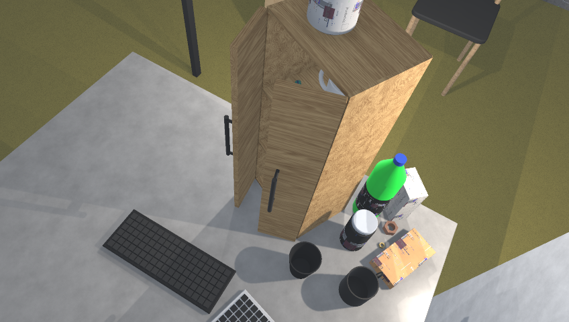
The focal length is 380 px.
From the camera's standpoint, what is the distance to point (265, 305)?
40.62 inches

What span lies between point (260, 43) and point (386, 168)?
0.473 metres

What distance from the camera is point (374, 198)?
3.496 feet

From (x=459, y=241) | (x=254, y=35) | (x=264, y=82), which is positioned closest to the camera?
(x=254, y=35)

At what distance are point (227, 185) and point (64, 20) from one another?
2.024 metres

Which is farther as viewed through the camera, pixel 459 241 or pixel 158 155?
pixel 459 241

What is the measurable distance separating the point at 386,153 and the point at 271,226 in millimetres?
1277

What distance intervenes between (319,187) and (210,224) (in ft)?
1.400

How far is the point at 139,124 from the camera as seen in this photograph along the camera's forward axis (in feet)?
4.240

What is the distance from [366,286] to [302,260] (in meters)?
0.196

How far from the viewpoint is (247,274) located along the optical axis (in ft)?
3.512

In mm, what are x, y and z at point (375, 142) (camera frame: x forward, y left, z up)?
(843, -203, 41)

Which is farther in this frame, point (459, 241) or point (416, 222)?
point (459, 241)

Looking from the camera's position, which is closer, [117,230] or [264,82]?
[264,82]

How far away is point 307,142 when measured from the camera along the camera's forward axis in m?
0.693

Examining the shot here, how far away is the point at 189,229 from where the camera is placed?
112.1 cm

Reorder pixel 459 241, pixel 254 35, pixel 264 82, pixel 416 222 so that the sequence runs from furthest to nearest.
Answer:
pixel 459 241 > pixel 416 222 > pixel 264 82 > pixel 254 35

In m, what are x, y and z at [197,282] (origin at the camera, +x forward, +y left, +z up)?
(1.029, 0.236, -0.329)

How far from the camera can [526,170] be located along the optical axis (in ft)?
7.240

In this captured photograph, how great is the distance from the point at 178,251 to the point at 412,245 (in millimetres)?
682

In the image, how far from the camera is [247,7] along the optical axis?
2.708 meters

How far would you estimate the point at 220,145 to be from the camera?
1.281 meters

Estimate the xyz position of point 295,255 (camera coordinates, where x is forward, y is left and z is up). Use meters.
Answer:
(1.081, -0.032, -0.271)
